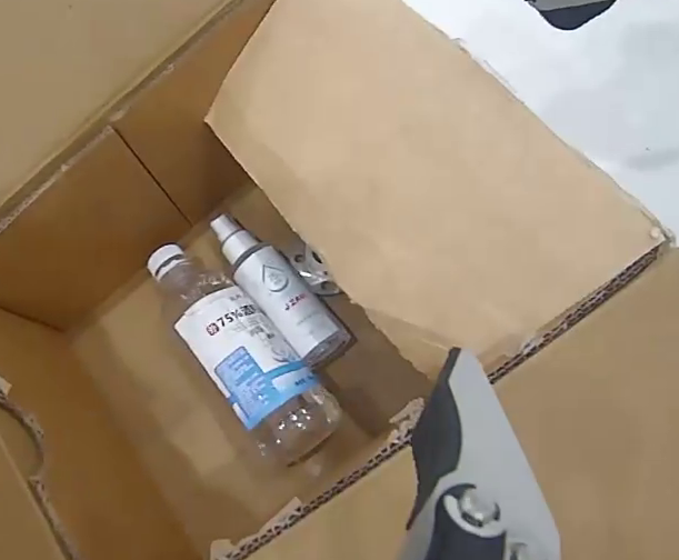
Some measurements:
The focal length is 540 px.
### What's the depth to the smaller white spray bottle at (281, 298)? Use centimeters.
37.8

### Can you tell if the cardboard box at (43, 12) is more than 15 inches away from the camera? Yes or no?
no

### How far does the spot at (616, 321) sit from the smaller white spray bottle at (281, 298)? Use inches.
7.9

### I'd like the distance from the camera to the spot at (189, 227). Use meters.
0.433

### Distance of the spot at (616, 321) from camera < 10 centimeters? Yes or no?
no

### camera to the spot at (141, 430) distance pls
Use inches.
15.3

